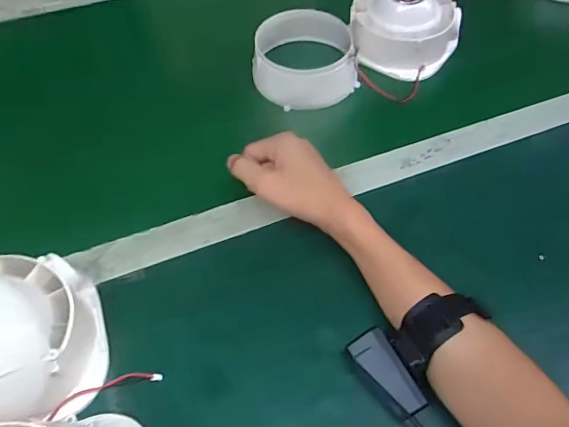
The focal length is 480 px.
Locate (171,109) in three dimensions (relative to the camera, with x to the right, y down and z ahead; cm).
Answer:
(-13.3, -12.6, 60.7)

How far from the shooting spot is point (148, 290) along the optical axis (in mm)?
434

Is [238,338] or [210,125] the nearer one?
[238,338]

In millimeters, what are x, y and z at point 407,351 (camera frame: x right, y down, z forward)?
(94, 105, 350)

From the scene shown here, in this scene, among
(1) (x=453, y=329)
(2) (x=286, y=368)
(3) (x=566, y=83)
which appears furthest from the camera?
(3) (x=566, y=83)

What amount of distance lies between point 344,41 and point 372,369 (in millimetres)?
403

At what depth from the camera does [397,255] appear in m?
0.383

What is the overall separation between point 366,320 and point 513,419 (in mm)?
131

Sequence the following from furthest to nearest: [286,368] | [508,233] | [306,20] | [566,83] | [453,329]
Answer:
1. [508,233]
2. [566,83]
3. [306,20]
4. [286,368]
5. [453,329]

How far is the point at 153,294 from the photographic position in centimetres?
43.1

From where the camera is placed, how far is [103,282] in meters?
0.446

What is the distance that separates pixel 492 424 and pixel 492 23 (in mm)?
708

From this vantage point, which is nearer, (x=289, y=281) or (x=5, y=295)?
(x=5, y=295)

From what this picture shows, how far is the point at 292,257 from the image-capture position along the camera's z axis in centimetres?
40.9

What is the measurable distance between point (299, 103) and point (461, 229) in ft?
1.756

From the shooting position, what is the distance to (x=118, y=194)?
0.582 m

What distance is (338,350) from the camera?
0.382 m

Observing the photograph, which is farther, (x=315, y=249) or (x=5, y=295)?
(x=315, y=249)

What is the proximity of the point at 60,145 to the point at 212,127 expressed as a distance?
0.540ft

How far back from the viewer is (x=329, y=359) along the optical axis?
14.99 inches

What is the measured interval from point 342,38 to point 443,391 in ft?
1.402

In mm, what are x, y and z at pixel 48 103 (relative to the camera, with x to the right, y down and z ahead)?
(-248, -117, 558)

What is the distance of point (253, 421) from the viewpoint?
369mm
